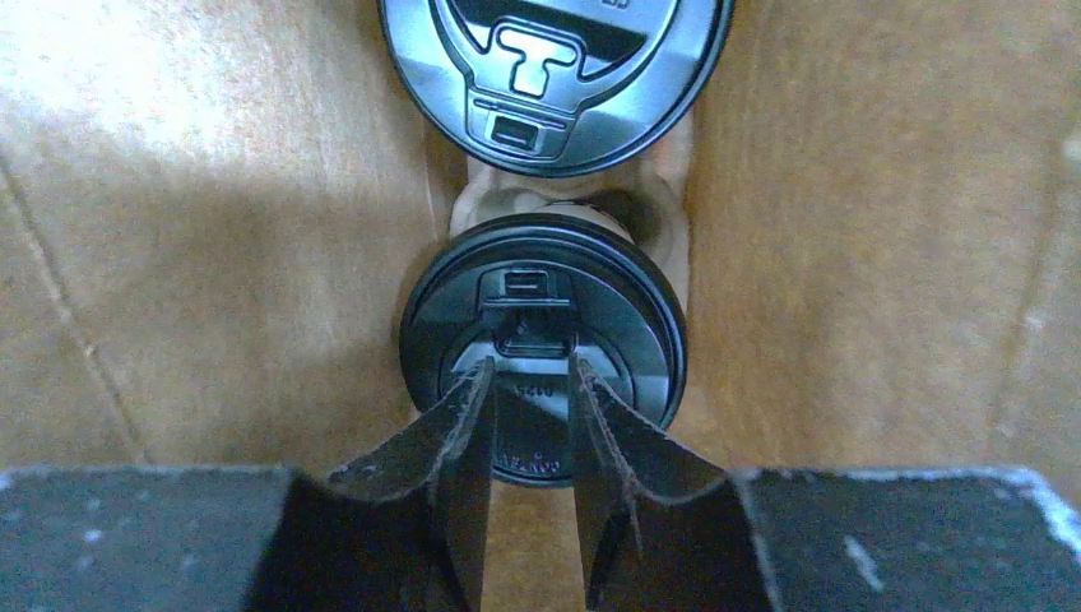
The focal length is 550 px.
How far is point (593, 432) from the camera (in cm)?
9.4
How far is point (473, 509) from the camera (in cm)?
10.0
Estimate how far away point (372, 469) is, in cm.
7.6
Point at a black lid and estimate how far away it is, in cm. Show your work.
Position in the image: (553, 82)
Opposite edges: (407, 88), (700, 88)
Size in the image = 700 - 407 = 293 px
Real size ≈ 8.5 cm
Depth = focal length × real size / size in the image = 550 × 8.5 / 293 = 16.0 cm
